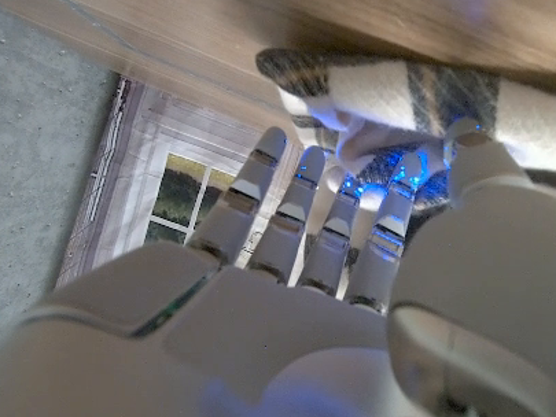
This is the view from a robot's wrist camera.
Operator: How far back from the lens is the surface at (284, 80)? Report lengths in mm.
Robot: It's about 149 millimeters away.
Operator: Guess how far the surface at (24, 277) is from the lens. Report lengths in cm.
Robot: Somewhere near 69.6 centimeters.
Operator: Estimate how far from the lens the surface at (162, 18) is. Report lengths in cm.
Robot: Looks like 23.2 centimeters.
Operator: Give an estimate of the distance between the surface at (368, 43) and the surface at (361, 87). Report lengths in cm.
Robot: Approximately 2.0 centimeters.
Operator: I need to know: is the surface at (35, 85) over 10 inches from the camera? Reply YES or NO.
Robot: YES.
